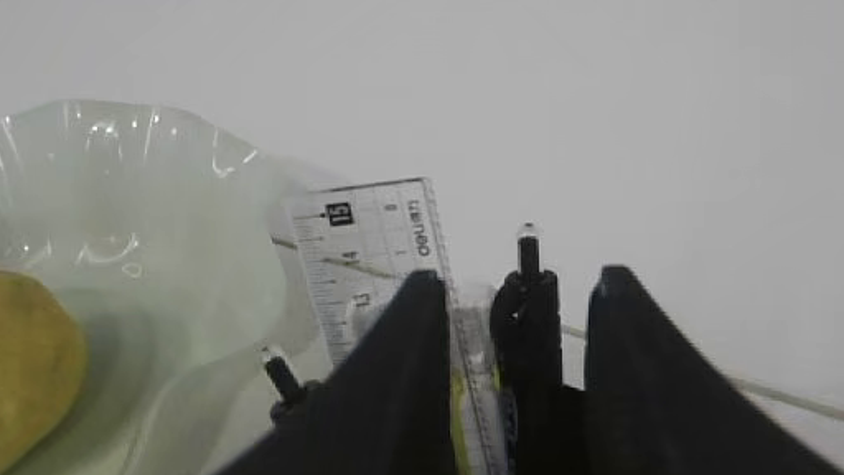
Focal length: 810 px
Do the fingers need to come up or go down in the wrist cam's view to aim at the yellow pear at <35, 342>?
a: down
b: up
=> a
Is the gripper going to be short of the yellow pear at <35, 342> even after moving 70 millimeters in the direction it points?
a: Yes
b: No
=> a
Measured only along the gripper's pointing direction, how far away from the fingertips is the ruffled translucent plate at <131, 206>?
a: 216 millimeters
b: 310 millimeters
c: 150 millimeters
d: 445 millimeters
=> a
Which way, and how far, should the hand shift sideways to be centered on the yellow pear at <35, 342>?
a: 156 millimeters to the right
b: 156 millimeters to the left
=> b
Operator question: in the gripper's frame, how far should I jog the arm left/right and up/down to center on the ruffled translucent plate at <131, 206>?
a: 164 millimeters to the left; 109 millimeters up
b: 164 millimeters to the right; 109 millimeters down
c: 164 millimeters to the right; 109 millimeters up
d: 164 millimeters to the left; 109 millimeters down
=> d
